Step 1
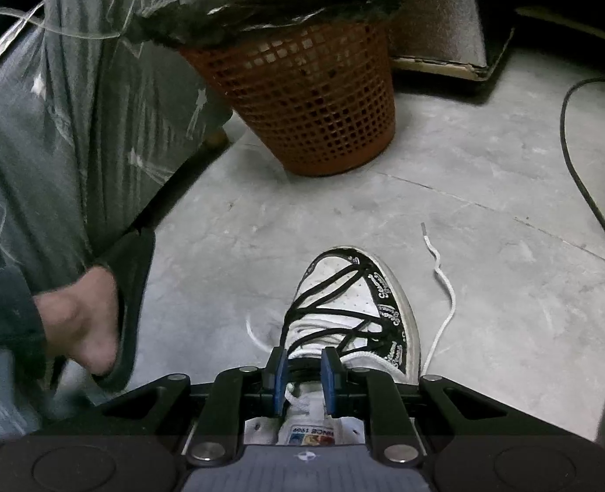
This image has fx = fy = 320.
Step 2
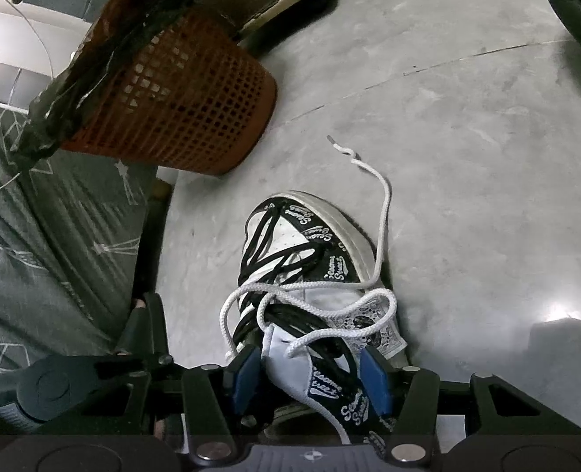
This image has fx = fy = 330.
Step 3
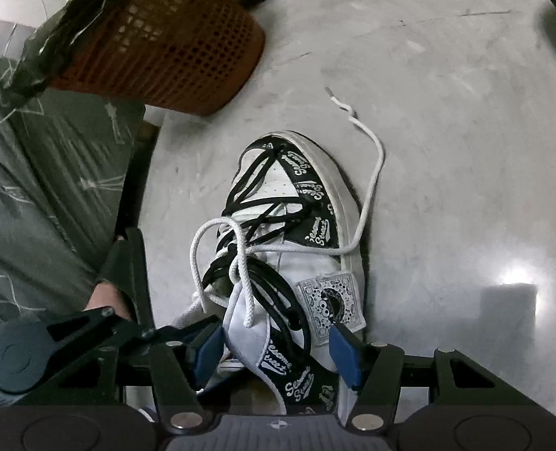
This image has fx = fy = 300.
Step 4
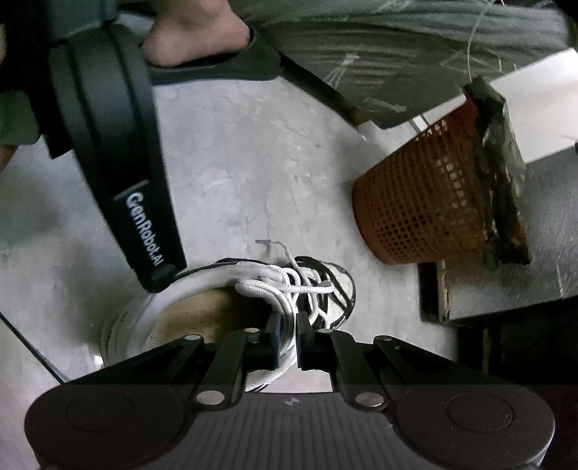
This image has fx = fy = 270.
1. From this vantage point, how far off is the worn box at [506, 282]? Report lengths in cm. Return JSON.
{"answer_cm": 38.0}
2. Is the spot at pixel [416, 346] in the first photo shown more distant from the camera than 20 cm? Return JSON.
{"answer": true}
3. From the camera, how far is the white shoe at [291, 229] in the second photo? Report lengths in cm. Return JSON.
{"answer_cm": 26.7}
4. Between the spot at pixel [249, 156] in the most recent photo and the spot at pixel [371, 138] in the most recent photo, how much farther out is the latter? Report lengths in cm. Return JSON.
{"answer_cm": 23.2}
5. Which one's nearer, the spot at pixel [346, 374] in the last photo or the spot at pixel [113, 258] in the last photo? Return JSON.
{"answer": "spot at pixel [346, 374] in the last photo"}
